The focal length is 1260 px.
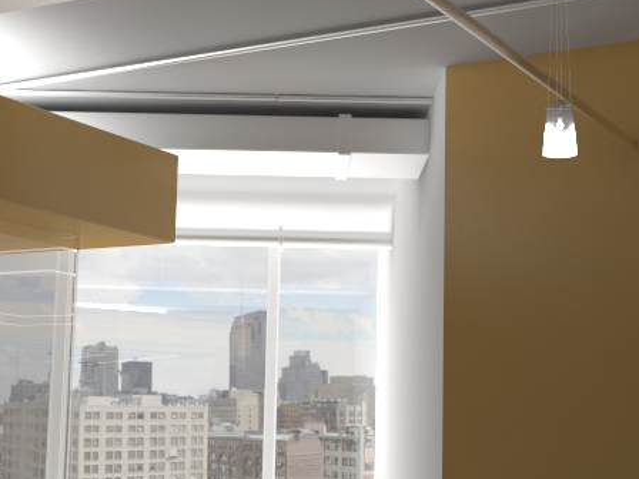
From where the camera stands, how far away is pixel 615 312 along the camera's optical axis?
27.4ft

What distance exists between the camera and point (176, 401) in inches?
663

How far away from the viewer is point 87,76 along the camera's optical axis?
9.45 metres

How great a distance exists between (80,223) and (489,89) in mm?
3069

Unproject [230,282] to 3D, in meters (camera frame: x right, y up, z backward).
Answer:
(-1.21, -0.59, -17.09)

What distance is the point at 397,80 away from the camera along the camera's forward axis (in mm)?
9626

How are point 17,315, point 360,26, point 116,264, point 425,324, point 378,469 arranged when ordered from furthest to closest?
point 116,264
point 378,469
point 425,324
point 17,315
point 360,26

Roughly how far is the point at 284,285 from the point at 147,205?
7593 millimetres

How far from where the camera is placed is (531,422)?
8.53m

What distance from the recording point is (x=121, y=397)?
663 inches

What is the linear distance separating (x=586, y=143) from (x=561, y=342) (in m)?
1.36

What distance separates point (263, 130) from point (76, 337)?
7.52 m

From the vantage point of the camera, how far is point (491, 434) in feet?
28.4

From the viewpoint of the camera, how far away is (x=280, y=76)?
31.4 ft

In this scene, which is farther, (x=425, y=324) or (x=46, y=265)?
(x=425, y=324)

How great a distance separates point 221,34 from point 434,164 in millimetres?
2177

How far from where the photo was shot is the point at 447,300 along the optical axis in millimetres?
8961

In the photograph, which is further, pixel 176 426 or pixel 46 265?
pixel 176 426

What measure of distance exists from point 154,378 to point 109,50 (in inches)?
337

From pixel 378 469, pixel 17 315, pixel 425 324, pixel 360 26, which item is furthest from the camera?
pixel 378 469

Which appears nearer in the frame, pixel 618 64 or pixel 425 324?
pixel 618 64

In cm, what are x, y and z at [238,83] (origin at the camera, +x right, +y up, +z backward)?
(-62, 121, -977)

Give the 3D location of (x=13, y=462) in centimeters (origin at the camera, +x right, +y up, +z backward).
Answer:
(-217, -158, -886)
